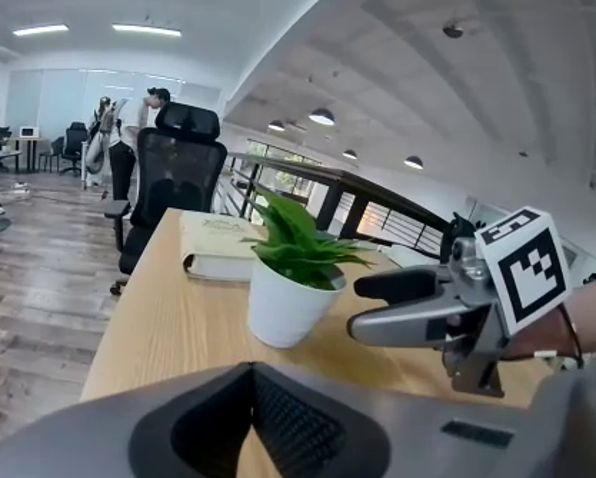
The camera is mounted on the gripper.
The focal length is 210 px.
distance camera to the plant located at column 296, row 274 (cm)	23
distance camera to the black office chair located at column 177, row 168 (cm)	104
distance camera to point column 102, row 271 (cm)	112
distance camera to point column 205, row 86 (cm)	399
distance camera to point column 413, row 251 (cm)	90
